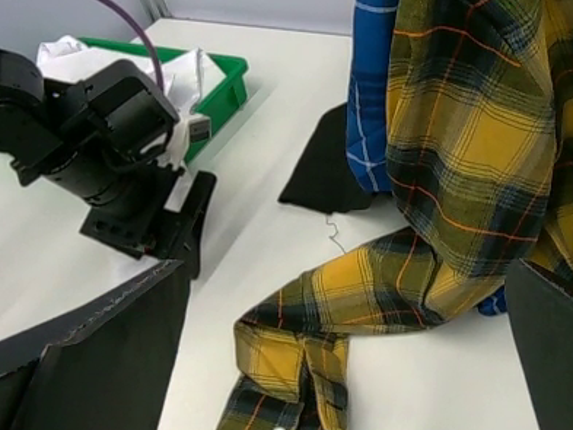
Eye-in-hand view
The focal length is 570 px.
Prompt: Compared to pixel column 492, row 115, how much farther from the lens is pixel column 155, row 235, in cm?
Response: 22.5 centimeters.

Prompt: Is it more than 40 centimeters from the camera to pixel column 96, row 174?
Response: Yes.

Prompt: Find the depth of pixel column 372, row 10. Answer in cm.
Response: 34.8 centimeters.

Prompt: How much distance separates the camera from pixel column 317, row 404, in cm?
Response: 49.9 centimeters.

Prompt: What's the 3D distance pixel column 155, row 235 to pixel column 372, row 10, in cm?
Response: 33.4 centimeters.

Prompt: From where the camera is, is pixel column 229, row 349 the more distant one compared to pixel column 465, row 255?
Response: Yes.

